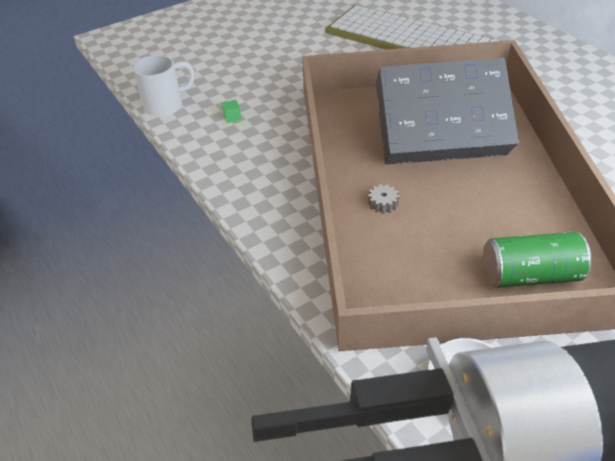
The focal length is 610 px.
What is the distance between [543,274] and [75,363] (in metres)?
1.308

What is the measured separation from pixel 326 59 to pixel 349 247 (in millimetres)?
422

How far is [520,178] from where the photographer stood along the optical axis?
0.980 m

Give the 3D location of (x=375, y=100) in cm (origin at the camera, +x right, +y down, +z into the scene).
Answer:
(12.8, -24.6, 114.7)

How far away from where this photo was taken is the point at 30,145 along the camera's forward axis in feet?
7.689

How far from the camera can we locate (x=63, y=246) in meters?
1.956

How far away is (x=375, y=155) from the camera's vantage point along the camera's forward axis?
1033mm

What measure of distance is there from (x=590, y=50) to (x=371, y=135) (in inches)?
21.18

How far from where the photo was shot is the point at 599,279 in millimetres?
830

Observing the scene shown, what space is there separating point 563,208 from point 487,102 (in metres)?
0.206

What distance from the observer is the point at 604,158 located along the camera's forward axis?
3.315 ft

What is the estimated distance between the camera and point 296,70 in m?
1.237

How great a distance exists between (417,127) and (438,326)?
0.362 m

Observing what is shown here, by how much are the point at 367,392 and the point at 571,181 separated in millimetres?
727

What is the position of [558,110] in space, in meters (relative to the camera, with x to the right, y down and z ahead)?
(0.403, -0.192, 0.982)

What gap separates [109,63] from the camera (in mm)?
1282

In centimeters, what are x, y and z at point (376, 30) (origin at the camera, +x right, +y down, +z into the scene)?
(14.8, -43.2, 130.8)

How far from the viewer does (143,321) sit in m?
1.736
